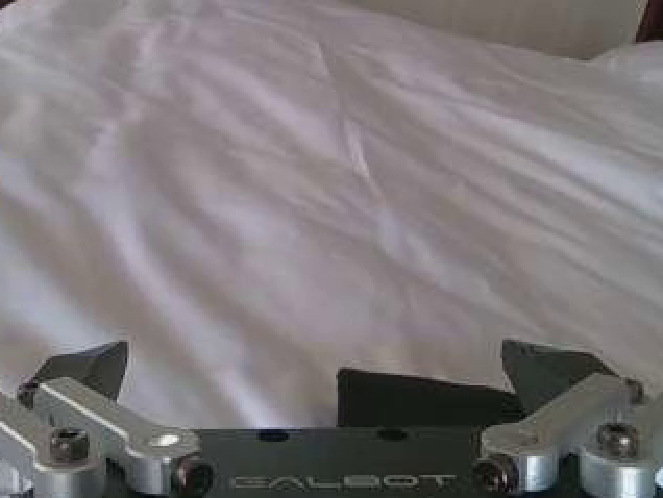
Please tell me the depth of the surface at 534,3 as seen from the camera. Use millimetres. Number only.
3562
How much is the distance from the surface at 201,61 to the surface at 401,132? Use millimetres. Number only.
245
Let me know the depth of the surface at 566,21. Use millimetres. Number only.
3617
I'd like the distance from the camera to the surface at 82,215. Use millimetres. Number only.
478
So is the surface at 401,132 further from the camera than 300 mm, would you say? True or false?
True
